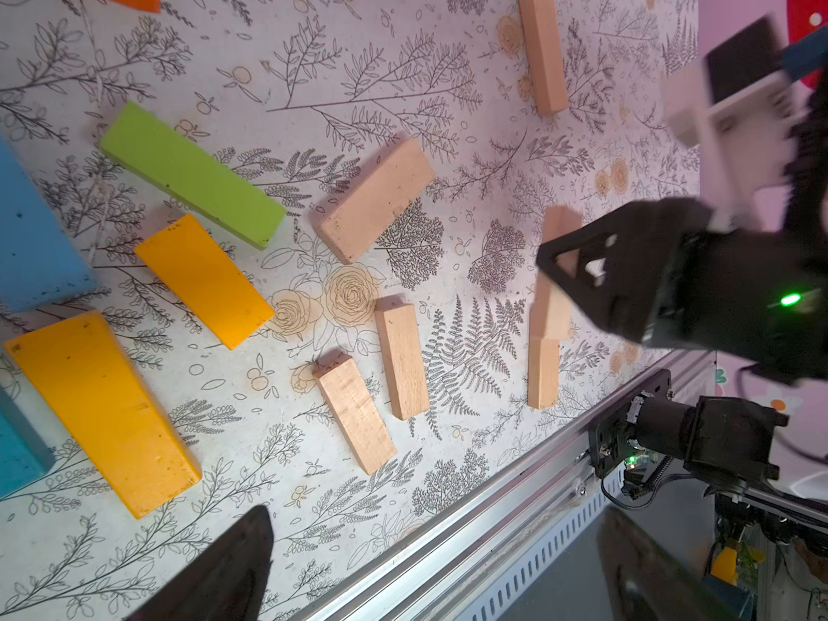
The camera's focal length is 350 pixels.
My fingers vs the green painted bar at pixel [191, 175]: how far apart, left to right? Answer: Left by 12.0 cm.
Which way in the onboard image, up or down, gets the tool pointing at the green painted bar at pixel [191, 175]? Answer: Up.
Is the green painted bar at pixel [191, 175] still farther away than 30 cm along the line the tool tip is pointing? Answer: No.
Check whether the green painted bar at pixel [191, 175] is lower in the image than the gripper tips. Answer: No.
